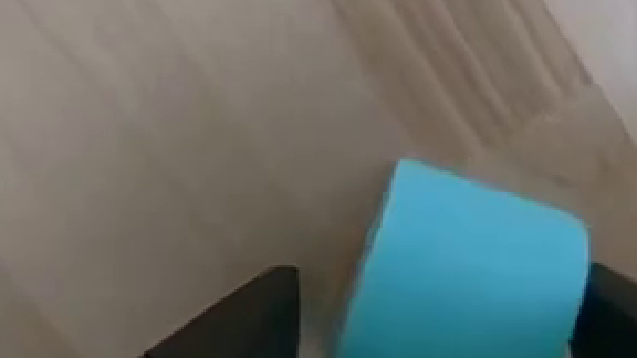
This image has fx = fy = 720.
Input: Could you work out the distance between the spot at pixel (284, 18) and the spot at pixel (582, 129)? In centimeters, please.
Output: Roughly 4.7 centimeters.
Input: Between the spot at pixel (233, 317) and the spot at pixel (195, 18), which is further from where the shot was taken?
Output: The spot at pixel (195, 18).
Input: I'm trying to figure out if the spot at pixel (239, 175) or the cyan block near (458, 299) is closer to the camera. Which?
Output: The cyan block near (458, 299).
